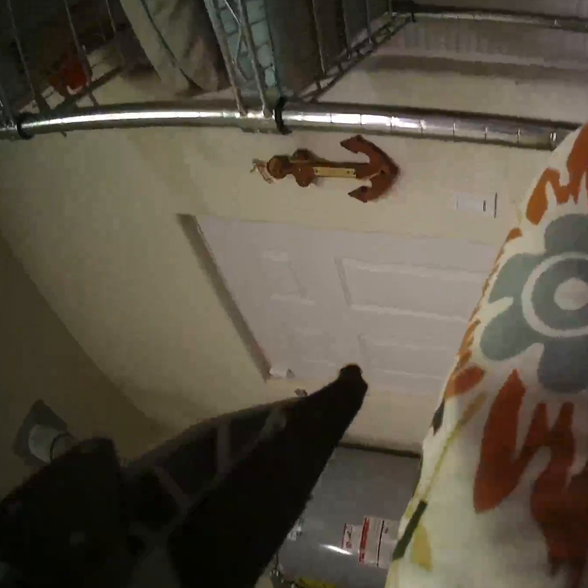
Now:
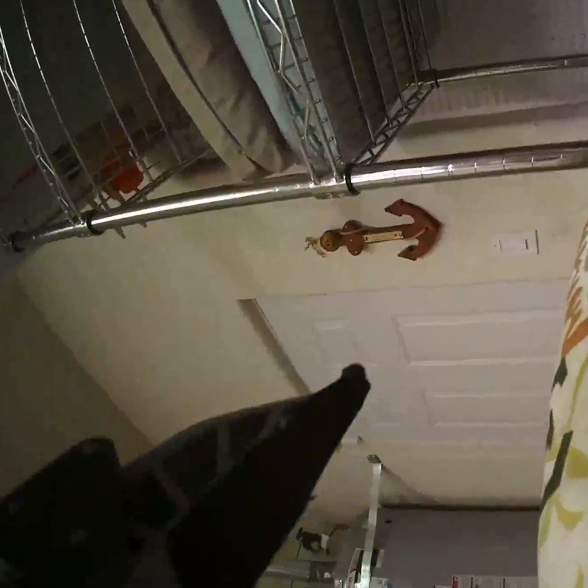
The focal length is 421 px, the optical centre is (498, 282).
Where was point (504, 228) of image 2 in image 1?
[464, 185]
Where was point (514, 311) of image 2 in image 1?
[462, 271]
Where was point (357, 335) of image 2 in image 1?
[300, 271]
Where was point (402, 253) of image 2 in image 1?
[353, 192]
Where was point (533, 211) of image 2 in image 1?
[496, 173]
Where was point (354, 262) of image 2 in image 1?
[301, 193]
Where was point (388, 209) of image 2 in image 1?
[343, 144]
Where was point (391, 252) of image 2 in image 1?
[342, 190]
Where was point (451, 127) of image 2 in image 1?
[423, 67]
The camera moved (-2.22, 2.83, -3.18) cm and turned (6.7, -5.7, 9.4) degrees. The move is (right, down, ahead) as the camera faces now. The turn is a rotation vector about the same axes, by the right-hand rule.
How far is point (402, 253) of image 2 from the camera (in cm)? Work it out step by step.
Same point in image 1: (353, 192)
Lens distortion: small
Corrected for the turn = (353, 192) rotated by (-6.7, 5.7, -9.4) degrees = (392, 264)
Disparity in y = 264 - 253 = 11 px
Pixels from centre = 264 - 282 = -18 px
Depth = (focal length × move down - pixels from centre × move ahead) / disparity = (421 × 2.83 - (-18) × (-3.18)) / 11 = (1191.43 - 57.24) / 11 = 1134.19 / 11 = 103.1 cm
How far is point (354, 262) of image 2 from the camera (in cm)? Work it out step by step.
Same point in image 1: (301, 193)
Lens distortion: too large to triangulate
Estimated depth ≈ 110.2 cm
